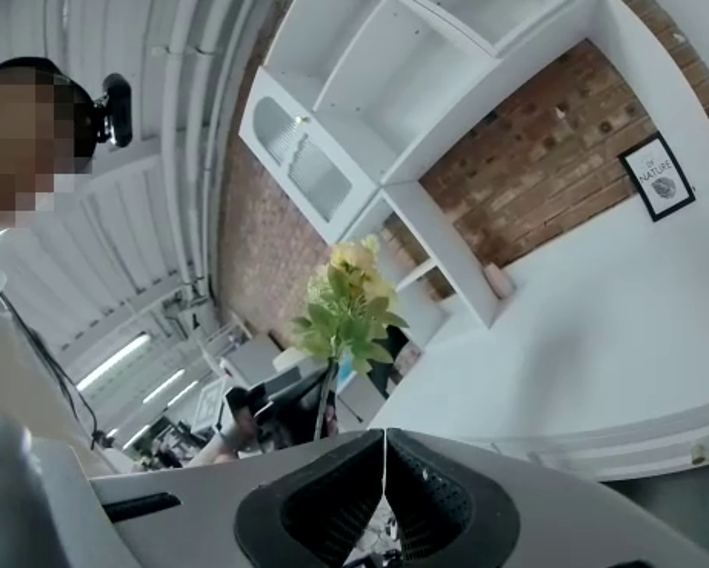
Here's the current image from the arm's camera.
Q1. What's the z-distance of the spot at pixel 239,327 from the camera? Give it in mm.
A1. 2950

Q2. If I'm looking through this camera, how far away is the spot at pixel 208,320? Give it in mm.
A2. 3544

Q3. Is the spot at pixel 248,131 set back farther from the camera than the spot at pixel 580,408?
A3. Yes.

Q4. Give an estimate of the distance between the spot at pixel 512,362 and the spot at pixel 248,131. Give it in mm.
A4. 1120

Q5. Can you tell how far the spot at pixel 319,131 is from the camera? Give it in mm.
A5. 622

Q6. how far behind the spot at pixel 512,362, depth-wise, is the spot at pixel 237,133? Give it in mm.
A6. 973

